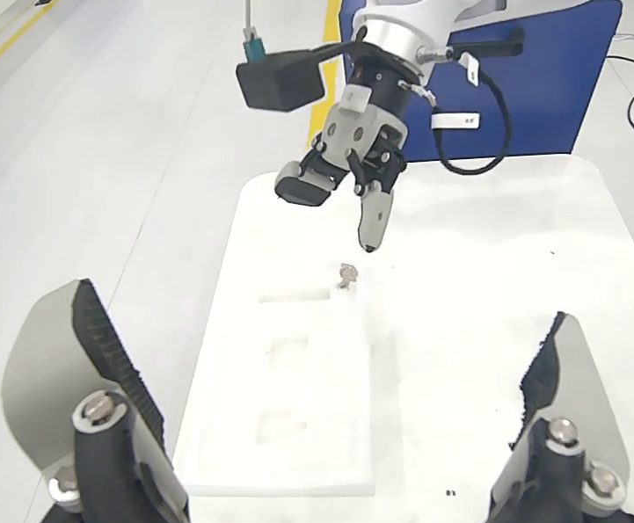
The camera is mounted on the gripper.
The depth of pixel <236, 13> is 110.9 in.
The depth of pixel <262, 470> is 16.2 in.
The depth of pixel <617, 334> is 18.9 in.
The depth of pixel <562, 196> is 25.1 in.
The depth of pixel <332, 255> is 24.9 in.
